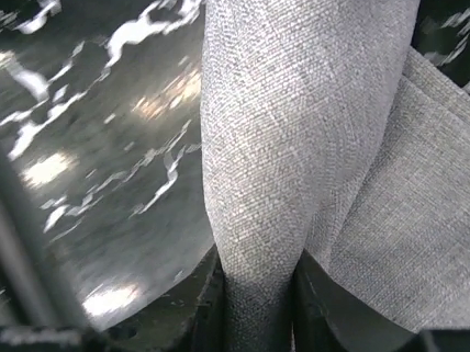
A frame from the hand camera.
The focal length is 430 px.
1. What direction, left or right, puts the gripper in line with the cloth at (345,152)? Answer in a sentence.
To center on the cloth at (345,152), the arm must translate right.
